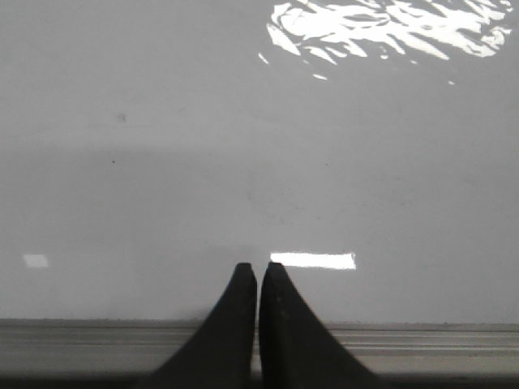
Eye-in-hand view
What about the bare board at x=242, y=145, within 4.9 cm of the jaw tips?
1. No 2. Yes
1
